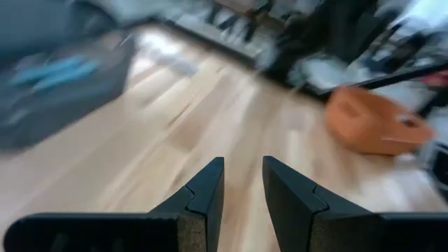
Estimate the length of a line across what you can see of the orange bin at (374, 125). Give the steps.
True span ~ 19.7 cm
Opposite edges: (327, 106), (420, 145)
Apparent span = sqrt((420 - 327)**2 + (145 - 106)**2) = 101 px
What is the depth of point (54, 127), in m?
0.235
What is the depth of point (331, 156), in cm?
40.0
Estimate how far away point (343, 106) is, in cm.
45.1
